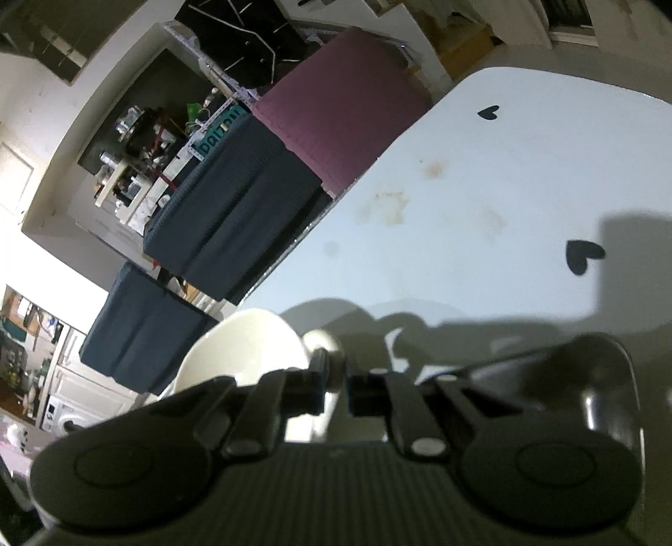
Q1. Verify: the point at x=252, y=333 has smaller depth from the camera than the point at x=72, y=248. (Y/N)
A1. Y

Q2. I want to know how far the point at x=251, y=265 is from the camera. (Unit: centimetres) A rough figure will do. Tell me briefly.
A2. 69 centimeters or so.

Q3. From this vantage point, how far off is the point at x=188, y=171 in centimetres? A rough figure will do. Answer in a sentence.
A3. I'd say 152 centimeters.

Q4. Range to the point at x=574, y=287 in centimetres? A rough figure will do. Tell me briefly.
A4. Somewhere near 14 centimeters.

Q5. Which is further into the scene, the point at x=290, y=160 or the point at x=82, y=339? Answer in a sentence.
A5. The point at x=82, y=339 is further.

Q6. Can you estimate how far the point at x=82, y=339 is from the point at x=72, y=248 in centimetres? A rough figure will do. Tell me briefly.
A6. Somewhere around 70 centimeters.

